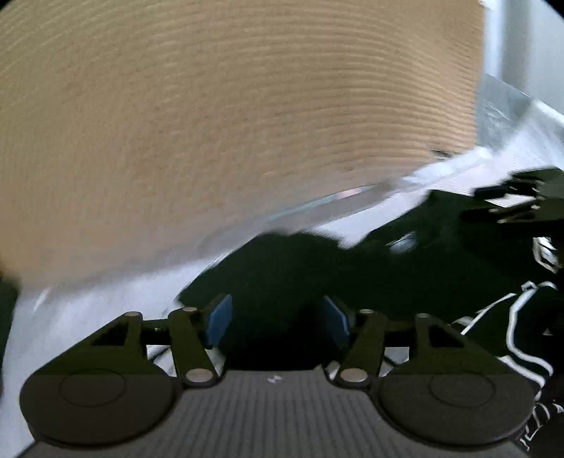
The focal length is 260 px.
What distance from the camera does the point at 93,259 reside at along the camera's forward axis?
244 millimetres

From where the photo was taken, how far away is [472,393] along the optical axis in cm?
4.2

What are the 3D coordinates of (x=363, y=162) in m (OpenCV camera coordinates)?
(0.109, -0.093, 0.318)

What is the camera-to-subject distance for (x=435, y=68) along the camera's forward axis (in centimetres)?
29.2

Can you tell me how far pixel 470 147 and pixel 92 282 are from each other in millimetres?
613

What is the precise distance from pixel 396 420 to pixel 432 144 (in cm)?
40.3

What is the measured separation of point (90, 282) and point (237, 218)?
0.191 meters

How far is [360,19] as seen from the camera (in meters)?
0.223

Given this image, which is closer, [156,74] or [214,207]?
[156,74]

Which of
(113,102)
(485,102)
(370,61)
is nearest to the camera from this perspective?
(113,102)

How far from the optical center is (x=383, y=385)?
0.053 meters

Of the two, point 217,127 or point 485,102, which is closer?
point 217,127

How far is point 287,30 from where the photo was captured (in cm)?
21.0

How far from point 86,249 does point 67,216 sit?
0.045 meters

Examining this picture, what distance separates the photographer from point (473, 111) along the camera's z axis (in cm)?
35.5

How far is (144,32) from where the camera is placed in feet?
0.531

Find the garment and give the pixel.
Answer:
(388, 278)

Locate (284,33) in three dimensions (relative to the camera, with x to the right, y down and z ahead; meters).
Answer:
(0.007, -0.206, 0.211)
